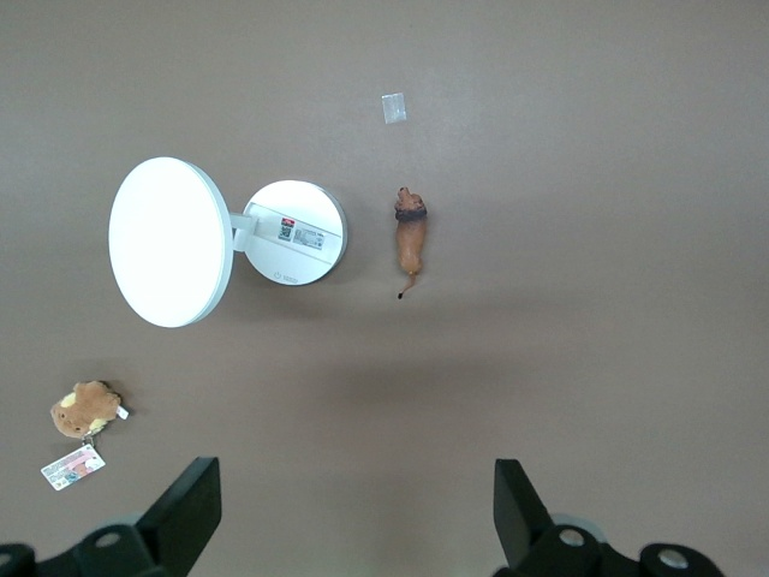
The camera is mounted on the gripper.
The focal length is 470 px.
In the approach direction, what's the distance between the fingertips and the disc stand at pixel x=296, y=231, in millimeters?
The approach depth from the fingertips to the disc stand at pixel x=296, y=231 is about 370mm.

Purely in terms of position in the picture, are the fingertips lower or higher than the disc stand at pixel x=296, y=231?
The fingertips are lower in the picture.

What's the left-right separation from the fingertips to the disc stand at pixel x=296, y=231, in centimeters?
The arm's lateral step to align the jaws with the disc stand at pixel x=296, y=231 is 9.4cm left.

